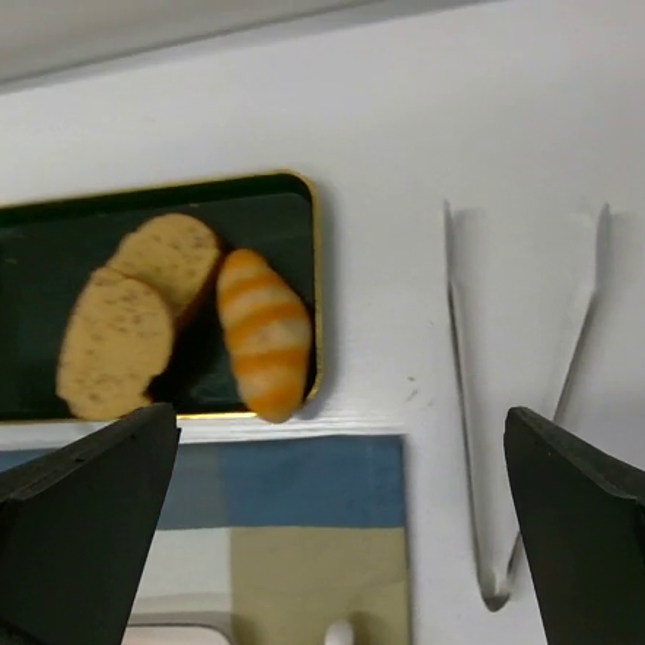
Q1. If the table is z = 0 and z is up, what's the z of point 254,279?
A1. 1.4 inches

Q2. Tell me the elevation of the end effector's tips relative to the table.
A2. 10.3 inches

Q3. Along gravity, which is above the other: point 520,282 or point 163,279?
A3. point 163,279

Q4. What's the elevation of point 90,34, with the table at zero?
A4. 1.4 inches

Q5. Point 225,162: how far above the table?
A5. 0.0 inches

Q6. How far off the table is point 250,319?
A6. 1.7 inches

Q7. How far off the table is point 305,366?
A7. 1.1 inches

